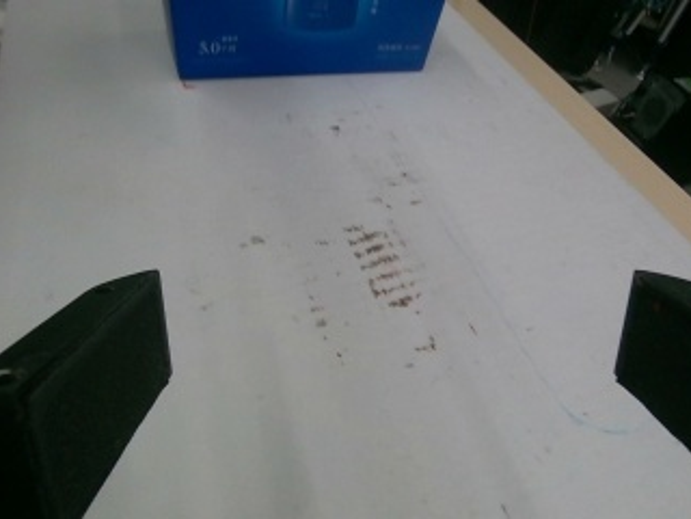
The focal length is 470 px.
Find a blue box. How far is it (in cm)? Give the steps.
Position in the image: (240, 37)
Endpoints: (173, 40), (430, 40)
Size in pixels = 430 - 173 = 257 px
Actual size ≈ 24.1 cm
Depth = focal length · actual size / size in pixels = 470 · 24.1 / 257 = 44.1 cm
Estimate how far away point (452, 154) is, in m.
0.41
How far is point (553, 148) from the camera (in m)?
0.44
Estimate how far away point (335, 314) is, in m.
0.29
